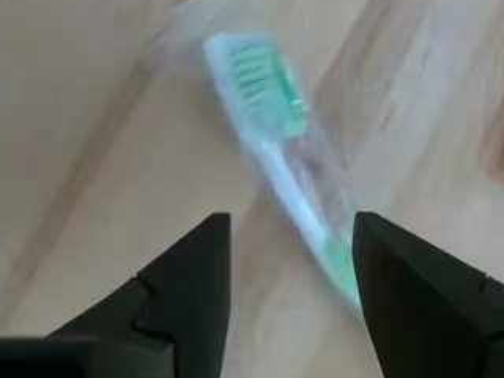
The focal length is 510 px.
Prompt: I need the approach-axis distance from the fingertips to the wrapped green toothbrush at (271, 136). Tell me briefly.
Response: Approximately 1.5 in.

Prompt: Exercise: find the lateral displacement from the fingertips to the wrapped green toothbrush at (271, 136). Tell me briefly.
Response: Maybe 0.1 in left.

